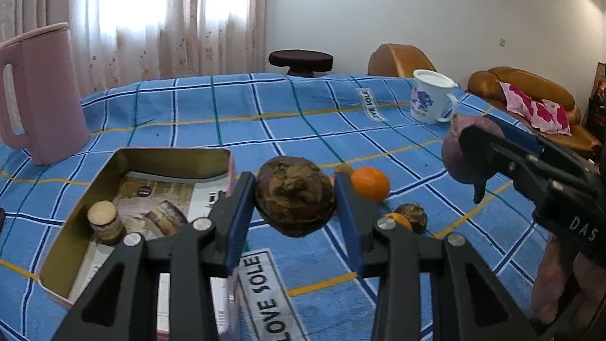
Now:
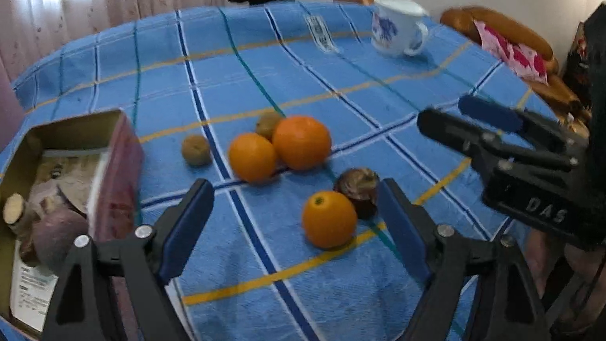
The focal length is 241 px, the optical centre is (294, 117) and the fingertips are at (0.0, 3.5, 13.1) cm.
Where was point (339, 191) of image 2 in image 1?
[401, 215]
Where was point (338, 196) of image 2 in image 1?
[402, 217]
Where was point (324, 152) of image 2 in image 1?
[386, 192]
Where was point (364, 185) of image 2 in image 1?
[415, 213]
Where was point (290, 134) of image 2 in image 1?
[363, 178]
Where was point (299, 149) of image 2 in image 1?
[370, 189]
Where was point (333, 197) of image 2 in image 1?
[398, 217]
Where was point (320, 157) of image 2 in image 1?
[383, 195]
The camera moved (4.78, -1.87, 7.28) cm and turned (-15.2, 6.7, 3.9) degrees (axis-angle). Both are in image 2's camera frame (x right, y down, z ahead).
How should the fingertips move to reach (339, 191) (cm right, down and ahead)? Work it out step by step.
Match in image 1: (401, 215)
Lens distortion: too large to triangulate
Estimated depth ≈ 15.7 cm
Right of the camera ≈ 3.1 cm
Down from the camera ≈ 5.0 cm
Offset = (right, down, depth) - fingertips = (3.1, 5.0, 15.7) - (0.0, 3.5, 13.1) = (3.1, 1.5, 2.6) cm
Would closing now pinch that exact spot? no
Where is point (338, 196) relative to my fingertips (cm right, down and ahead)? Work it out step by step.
Match in image 1: (402, 217)
Lens distortion: too large to triangulate
Estimated depth ≈ 13.3 cm
Right of the camera ≈ 2.6 cm
Down from the camera ≈ 4.5 cm
Offset = (right, down, depth) - fingertips = (2.6, 4.5, 13.3) - (0.0, 3.5, 13.1) = (2.6, 1.0, 0.2) cm
Would closing now pinch that exact spot? maybe
